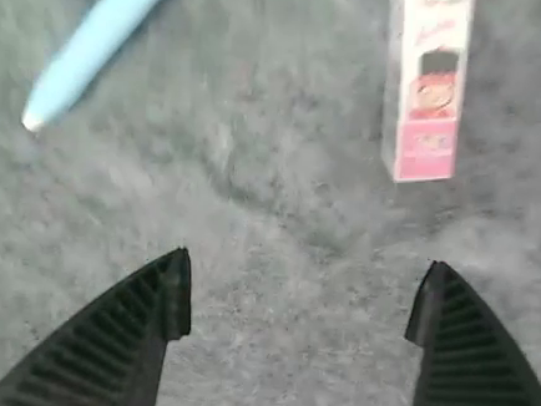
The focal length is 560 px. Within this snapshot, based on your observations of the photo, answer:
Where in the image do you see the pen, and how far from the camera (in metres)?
(130, 1), 0.140 metres

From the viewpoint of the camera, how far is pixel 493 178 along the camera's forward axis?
17.4cm

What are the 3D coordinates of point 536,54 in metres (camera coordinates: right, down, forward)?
(0.073, -0.041, 0.157)

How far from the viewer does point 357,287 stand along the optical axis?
0.191m

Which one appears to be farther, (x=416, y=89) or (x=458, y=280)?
(x=416, y=89)

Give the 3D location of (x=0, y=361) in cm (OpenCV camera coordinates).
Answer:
(-9.9, 5.8, 20.5)

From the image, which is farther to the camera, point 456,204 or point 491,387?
point 456,204

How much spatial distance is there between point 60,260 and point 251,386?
0.084 metres

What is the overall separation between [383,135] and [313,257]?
0.047m

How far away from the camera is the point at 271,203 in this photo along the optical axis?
0.176 m

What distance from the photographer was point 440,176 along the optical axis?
15.8 centimetres

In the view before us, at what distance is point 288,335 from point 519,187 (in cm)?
9.0

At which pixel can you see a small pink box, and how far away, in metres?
[431, 62], 0.143 metres

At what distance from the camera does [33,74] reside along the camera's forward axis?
0.154 m

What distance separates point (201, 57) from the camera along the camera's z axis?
0.505ft

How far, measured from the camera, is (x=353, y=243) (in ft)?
0.601

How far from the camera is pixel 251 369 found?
20.7 cm

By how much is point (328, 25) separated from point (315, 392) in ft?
0.439

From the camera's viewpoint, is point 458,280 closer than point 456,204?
Yes
